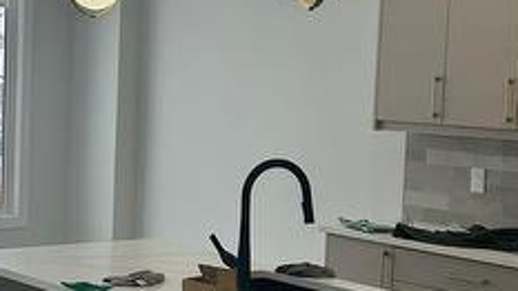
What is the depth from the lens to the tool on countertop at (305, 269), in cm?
341.4
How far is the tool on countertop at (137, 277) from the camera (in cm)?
317.8
